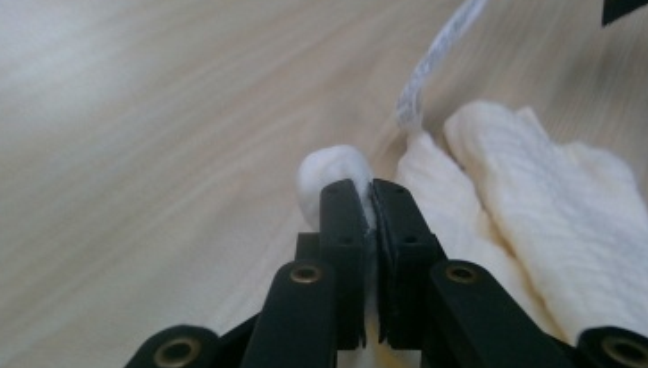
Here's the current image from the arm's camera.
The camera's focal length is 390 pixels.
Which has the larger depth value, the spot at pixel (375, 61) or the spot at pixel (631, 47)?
It would be the spot at pixel (631, 47).
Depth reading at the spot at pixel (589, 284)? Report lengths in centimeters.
The spot at pixel (589, 284) sits about 10.8 centimeters away.
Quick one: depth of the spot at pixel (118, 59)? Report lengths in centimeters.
Estimated at 17.3 centimeters.
